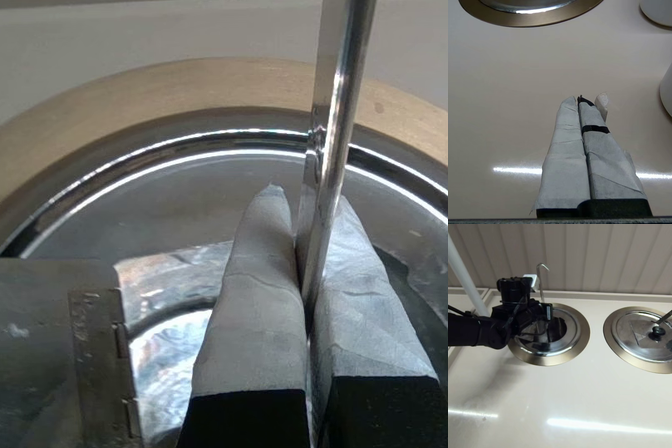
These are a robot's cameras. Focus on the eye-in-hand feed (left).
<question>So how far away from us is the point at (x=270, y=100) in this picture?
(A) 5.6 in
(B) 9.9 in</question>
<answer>B</answer>
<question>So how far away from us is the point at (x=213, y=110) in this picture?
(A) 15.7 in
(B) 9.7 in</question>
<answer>B</answer>
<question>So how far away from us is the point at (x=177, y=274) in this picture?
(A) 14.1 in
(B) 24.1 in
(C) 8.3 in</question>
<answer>C</answer>
